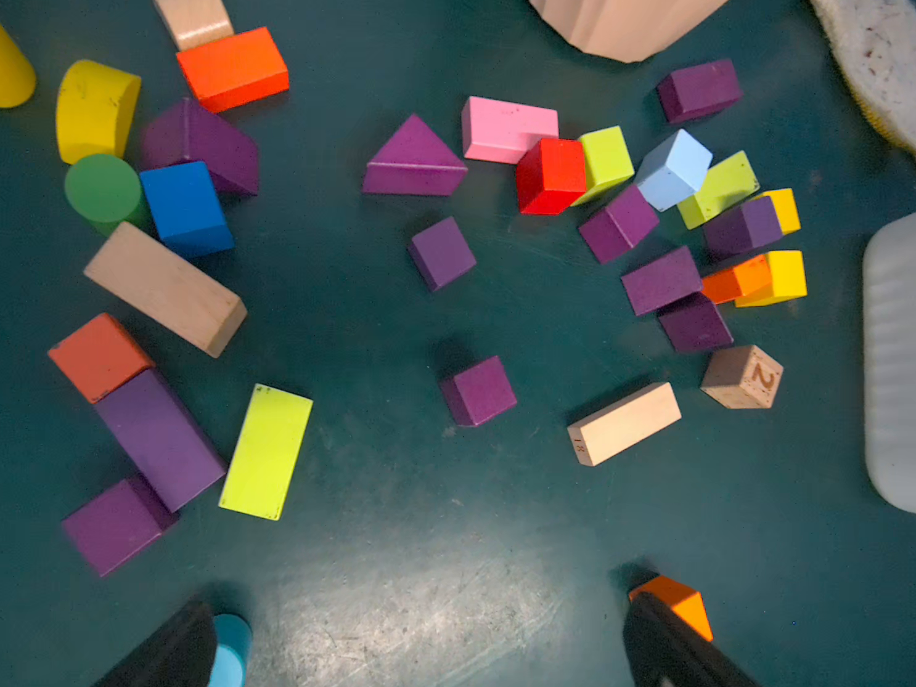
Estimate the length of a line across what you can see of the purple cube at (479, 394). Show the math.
Real size ≈ 2.8 cm
Opposite edges: (467, 369), (491, 418)
Size in pixels = √((491 − 467)² + (418 − 369)²) = 55 px
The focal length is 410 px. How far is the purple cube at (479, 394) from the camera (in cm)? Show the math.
Depth = focal length × real size / size in pixels = 410 × 2.8 / 55 = 20.9 cm
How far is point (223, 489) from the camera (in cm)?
21.6
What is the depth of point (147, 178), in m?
0.19
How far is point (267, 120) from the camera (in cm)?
23.3
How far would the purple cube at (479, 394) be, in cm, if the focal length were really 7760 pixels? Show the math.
Depth = focal length × real size / size in pixels = 7760 × 2.8 / 55 = 395.1 cm
